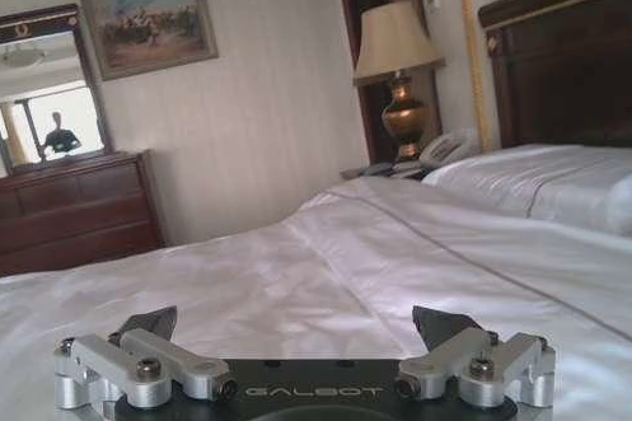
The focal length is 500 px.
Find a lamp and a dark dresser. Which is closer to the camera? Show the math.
Lamp: pixel (396, 45), depth ≈ 222.6 cm
Dark dresser: pixel (84, 211), depth ≈ 302.1 cm
Comparison: 222.6 < 302.1
Closer: lamp
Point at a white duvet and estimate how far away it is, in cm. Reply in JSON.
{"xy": [322, 284], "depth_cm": 103.8}
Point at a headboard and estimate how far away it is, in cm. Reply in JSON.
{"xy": [588, 45], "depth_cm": 146.4}
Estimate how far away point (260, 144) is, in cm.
362.0
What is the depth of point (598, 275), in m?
0.644
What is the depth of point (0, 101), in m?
3.255
